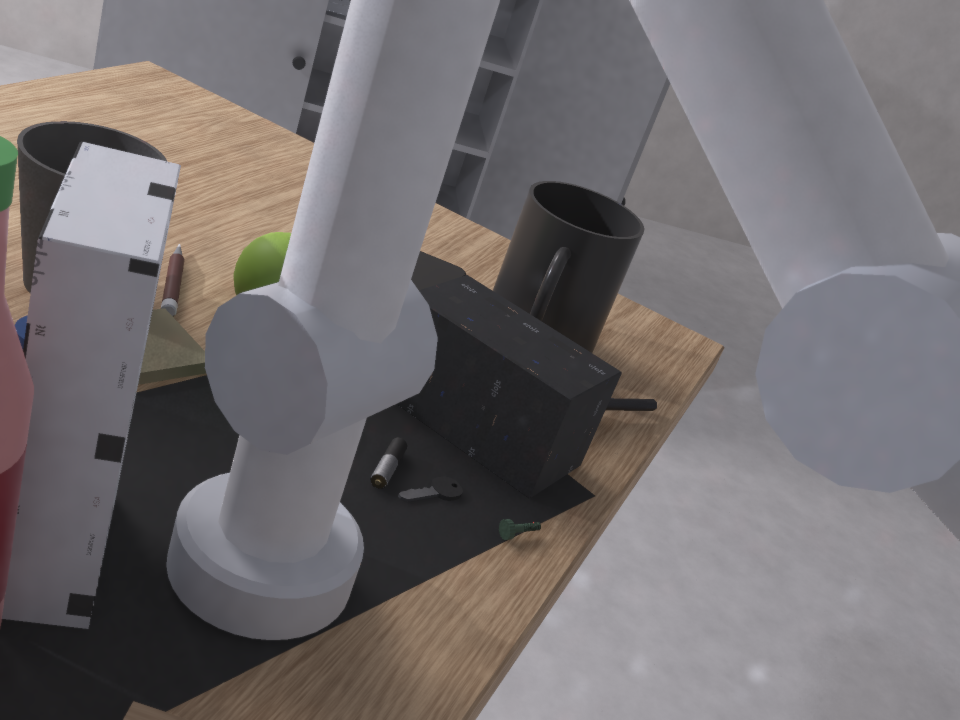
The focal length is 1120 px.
Looking through the camera, the box located at (510,387) is about 68.5 cm away.
Between the spot at pixel (12,709) and the spot at pixel (734,390), the one more in the foreground is the spot at pixel (12,709).
Comparing the bolt located at (511,529) and the mug located at (569,258), the smaller distance from the camera belongs to the bolt.
A string stretched from the box located at (510,387) to the pen located at (173,282) would measure 25.2 cm.
Checking the spot at pixel (905,227) against the pen located at (173,282), the one with less depth is the spot at pixel (905,227).
The spot at pixel (342,509) is at a depth of 57.7 cm.
How much farther the spot at pixel (469,182) is than the spot at pixel (73,579) from the camera: 215.3 cm.
